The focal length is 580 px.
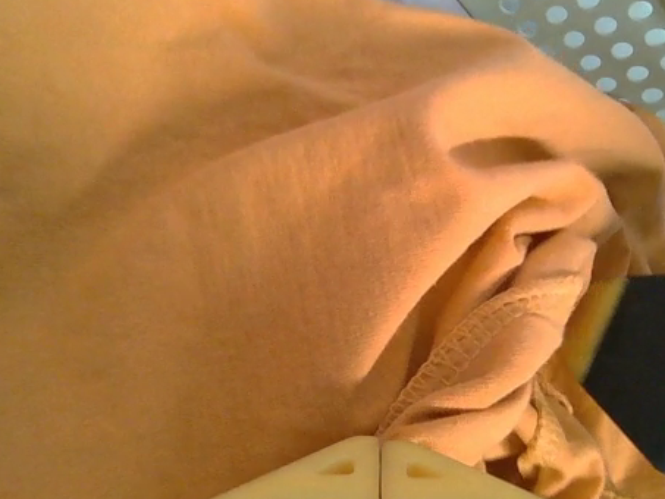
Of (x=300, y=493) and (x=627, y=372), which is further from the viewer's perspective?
(x=627, y=372)

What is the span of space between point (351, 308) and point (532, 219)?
0.047 m

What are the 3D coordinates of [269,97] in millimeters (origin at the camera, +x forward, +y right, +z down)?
(166, -18, -43)

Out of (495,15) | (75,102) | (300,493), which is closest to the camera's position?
(300,493)

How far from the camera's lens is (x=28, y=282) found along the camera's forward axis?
0.131 m

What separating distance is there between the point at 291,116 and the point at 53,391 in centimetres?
9.2

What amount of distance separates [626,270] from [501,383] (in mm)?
92

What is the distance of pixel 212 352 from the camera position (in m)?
0.127

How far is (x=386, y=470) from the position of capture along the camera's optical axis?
0.078m

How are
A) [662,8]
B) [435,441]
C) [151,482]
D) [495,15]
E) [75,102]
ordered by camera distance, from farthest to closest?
[495,15] → [662,8] → [75,102] → [151,482] → [435,441]

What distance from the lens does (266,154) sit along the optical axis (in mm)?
129

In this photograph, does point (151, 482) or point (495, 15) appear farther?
point (495, 15)

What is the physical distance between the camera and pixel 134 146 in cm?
14.9

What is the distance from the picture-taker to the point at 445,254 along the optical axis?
112mm

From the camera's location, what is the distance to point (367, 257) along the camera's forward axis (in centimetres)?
11.6

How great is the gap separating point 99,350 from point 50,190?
0.039 metres

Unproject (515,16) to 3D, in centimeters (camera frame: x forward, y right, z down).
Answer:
(25.9, 8.4, -10.7)

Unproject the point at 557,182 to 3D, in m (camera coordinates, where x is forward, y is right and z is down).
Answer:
(0.128, 0.051, -0.015)

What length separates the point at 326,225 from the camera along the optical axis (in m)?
0.122

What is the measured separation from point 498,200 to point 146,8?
10.6cm

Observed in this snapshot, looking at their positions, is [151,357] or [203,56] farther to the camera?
[203,56]

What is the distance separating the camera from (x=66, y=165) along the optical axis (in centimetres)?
14.1

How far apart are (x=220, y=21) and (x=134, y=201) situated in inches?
2.46
